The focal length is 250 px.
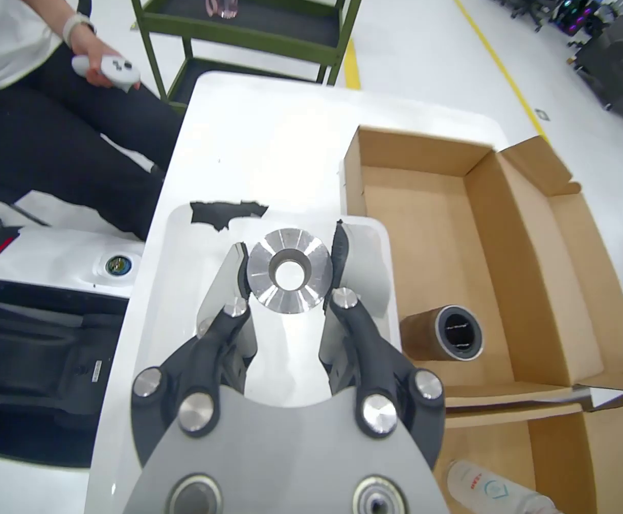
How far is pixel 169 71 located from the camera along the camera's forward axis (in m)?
1.116

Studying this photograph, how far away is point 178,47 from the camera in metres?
1.195

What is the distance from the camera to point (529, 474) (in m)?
0.262

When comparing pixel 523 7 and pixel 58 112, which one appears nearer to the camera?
pixel 58 112

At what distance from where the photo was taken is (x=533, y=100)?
5.756ft

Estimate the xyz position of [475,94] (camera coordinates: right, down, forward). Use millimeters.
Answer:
(1124, -1106, 1590)

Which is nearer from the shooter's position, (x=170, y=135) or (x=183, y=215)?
(x=183, y=215)

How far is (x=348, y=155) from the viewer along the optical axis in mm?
344

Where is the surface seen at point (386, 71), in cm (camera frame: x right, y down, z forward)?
(47.8, -118.4, 148.3)

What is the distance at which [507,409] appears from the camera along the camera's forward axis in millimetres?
228

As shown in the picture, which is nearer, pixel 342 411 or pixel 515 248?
pixel 342 411

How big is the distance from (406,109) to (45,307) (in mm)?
894

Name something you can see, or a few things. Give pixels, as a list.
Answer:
- silver metal ring [266,263]
- clear plastic tray [184,271]

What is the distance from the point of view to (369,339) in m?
0.078

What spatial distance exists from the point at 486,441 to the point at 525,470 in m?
0.061

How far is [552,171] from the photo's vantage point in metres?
0.377

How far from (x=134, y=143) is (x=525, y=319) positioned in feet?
2.558

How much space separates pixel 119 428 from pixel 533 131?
2.411 meters
